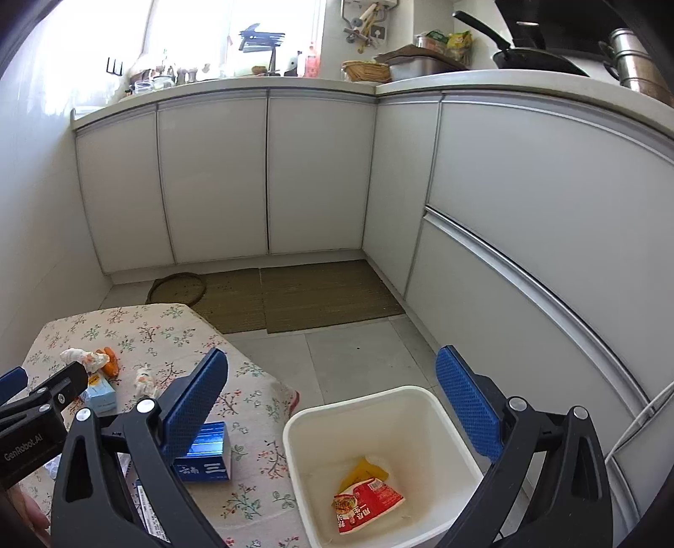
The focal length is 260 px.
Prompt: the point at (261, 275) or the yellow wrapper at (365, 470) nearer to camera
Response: the yellow wrapper at (365, 470)

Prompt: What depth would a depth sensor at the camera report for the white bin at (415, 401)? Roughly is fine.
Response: 35 cm

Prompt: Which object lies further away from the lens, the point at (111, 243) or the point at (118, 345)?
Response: the point at (111, 243)

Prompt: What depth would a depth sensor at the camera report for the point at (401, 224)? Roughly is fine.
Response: 80 cm

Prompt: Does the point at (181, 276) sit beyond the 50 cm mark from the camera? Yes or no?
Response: yes

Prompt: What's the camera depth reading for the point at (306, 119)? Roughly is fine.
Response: 79 cm

